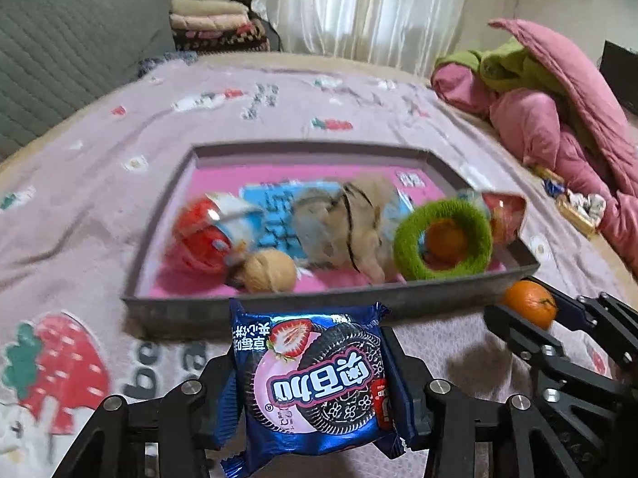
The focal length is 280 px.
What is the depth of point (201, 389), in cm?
7.4
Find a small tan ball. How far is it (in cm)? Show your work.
Location: (268, 271)
Opposite edges: (243, 270), (296, 270)
Span in pixels = 296 - 243 = 53 px
Physical span ≈ 3.1 cm
Depth = focal length * physical span / span in pixels = 280 * 3.1 / 53 = 16.4 cm
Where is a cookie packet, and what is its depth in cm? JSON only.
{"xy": [312, 382], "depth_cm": 8.6}
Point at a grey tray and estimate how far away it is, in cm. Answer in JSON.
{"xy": [175, 318], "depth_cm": 14.0}
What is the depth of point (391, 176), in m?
0.320
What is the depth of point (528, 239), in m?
0.277
